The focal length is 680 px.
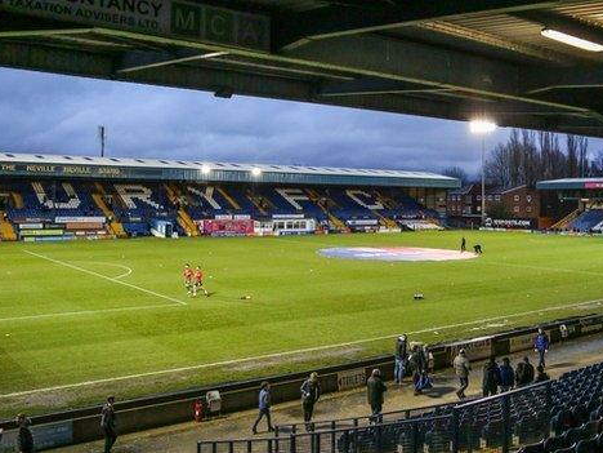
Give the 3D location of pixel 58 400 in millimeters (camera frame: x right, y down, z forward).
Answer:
(-6179, 4426, 17412)

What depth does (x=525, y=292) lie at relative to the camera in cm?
3507

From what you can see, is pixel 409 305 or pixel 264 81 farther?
pixel 409 305

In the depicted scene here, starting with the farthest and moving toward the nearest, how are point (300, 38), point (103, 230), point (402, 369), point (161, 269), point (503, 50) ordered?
point (103, 230) → point (161, 269) → point (402, 369) → point (503, 50) → point (300, 38)

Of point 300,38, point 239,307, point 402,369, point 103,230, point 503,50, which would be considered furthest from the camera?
point 103,230

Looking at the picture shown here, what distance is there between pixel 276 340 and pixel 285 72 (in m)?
13.3

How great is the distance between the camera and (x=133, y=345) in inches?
905

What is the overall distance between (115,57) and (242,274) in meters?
29.7

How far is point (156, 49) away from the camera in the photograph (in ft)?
31.9

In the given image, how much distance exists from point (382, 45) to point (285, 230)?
65.6 m

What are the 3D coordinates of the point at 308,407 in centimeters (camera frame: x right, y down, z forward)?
(17, 423, 1598)

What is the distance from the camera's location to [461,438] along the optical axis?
1217cm

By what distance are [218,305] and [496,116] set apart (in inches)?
679

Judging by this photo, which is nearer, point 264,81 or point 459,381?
point 264,81

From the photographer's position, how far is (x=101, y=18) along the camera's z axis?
24.0 feet

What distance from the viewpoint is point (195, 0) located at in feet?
26.1

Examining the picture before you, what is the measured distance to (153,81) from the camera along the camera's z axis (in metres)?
11.4

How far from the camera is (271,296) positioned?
32.5m

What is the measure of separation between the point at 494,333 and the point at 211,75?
1741cm

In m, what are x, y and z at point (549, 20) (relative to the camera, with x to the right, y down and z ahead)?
(3.26, -2.71, 8.91)

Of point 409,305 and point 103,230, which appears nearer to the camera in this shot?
point 409,305

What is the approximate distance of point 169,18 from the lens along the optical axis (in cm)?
770

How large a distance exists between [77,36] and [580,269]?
42.5m
